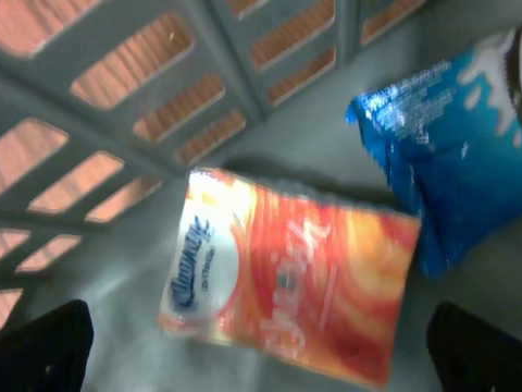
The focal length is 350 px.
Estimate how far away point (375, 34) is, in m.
0.120
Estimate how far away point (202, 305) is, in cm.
10.6
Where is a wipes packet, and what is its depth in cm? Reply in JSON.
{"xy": [284, 284], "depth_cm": 10.2}
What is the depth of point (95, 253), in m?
0.138
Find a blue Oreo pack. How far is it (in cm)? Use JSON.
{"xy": [483, 130], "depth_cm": 10.3}
